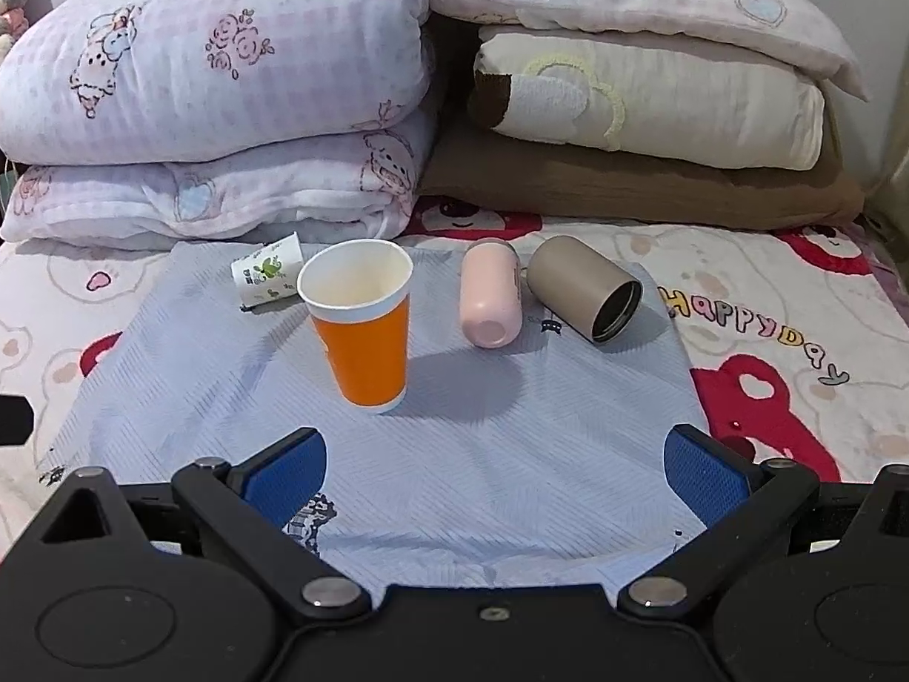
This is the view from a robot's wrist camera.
Judging by the image, how wide do you think the pink cup at (490, 294) is? Roughly is fine. Don't use digits.
=> Six centimetres
what is distance of the orange paper cup at (366, 324) to the camera
Roughly is fine. Don't use digits.
=> Forty centimetres
the light blue cloth vs the tan cup at (584, 287), which is further away
=> The tan cup
How distant is the orange paper cup at (366, 324) from the light blue cloth at (499, 446)? Roughly is fine. Don't use digits.
=> Sixteen centimetres
